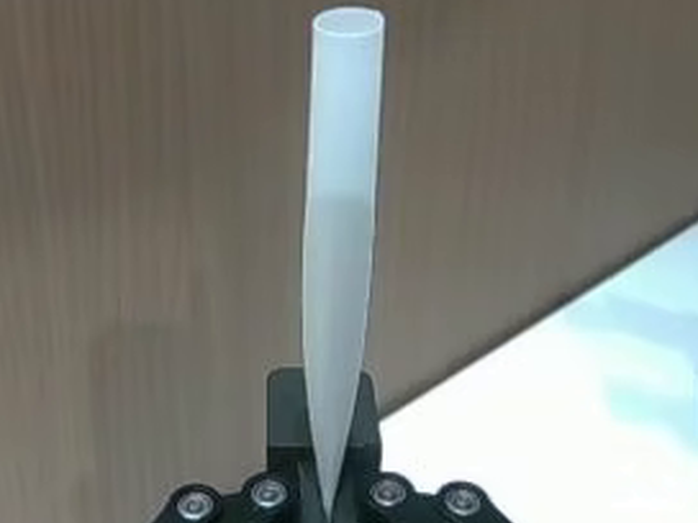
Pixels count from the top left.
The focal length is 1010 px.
Q1. Give the true size of the straw along its longest axis.
A1. 7.3 cm

Q2. What depth does the camera see the straw at?
A2. 14.1 cm

